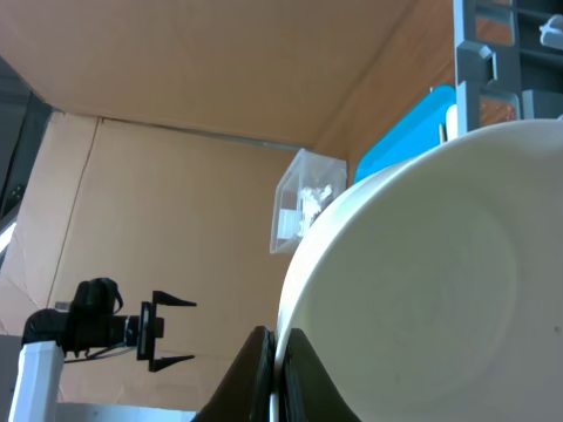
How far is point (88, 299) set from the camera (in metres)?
0.680

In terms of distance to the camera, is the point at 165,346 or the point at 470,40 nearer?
the point at 470,40

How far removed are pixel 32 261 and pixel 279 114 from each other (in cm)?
80.2

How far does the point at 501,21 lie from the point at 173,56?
663mm

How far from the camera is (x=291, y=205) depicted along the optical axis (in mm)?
1021

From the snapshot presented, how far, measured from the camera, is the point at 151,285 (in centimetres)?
109.5

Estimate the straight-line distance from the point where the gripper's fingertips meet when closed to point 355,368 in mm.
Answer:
52

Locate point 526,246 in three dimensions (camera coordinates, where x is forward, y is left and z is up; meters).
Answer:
(0.136, -0.087, -0.013)

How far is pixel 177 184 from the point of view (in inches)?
44.69

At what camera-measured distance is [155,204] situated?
111.9 centimetres

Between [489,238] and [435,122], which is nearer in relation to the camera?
[489,238]

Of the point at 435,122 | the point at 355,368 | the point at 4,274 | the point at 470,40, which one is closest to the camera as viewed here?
the point at 355,368

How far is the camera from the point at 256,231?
3.813 feet

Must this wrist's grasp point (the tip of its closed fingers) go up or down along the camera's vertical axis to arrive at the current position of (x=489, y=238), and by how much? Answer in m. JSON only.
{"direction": "up", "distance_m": 0.025}

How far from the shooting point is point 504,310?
0.463 feet

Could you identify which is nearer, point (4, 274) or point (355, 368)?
point (355, 368)

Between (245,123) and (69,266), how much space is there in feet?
2.095

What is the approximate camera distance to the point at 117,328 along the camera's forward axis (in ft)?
2.213

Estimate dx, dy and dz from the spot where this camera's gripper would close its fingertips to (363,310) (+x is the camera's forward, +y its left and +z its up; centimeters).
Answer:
(3.7, -3.0, 0.0)

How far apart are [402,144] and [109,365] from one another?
0.982 meters

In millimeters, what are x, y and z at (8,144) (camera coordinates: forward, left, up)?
(2795, 2042, 496)

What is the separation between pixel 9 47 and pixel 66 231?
1.626 ft

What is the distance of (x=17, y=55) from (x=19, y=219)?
467 millimetres

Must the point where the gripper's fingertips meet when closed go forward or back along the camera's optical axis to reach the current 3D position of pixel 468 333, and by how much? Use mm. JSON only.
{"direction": "forward", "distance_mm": 47}

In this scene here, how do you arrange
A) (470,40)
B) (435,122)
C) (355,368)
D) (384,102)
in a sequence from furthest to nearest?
(384,102) → (435,122) → (470,40) → (355,368)

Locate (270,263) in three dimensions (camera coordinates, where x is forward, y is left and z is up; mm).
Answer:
(1160, 34, -159)

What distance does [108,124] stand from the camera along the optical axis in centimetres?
111.8
